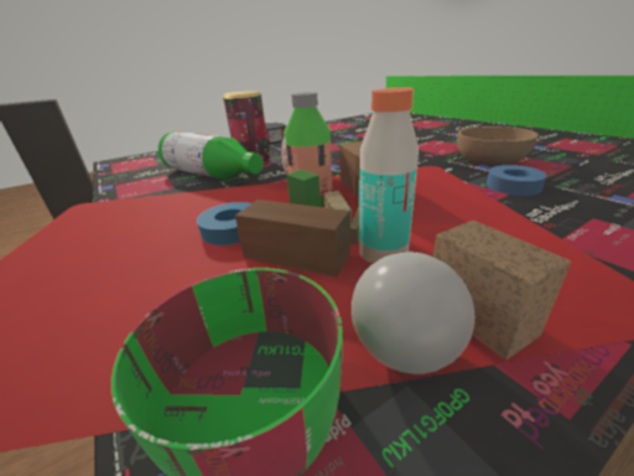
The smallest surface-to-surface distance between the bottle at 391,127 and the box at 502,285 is 4.9 centimeters.
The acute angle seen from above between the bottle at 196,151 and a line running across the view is 35 deg.
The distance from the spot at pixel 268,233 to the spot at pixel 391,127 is 13.2 centimeters.
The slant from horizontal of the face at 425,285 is 25 deg.
